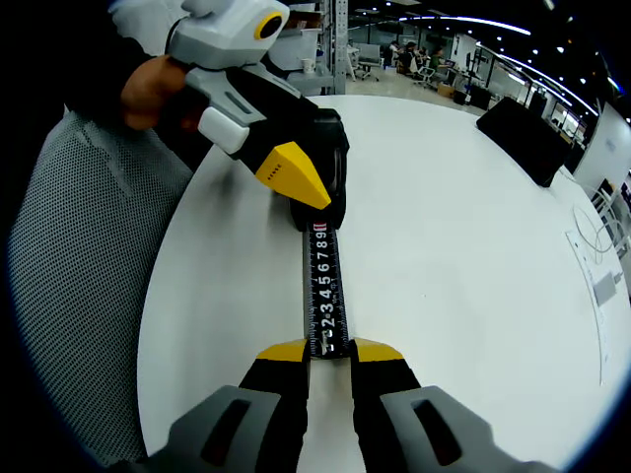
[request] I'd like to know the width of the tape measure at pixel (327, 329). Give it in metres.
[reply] 0.024 metres.
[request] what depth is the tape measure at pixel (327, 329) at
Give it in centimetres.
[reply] 11.7 centimetres.
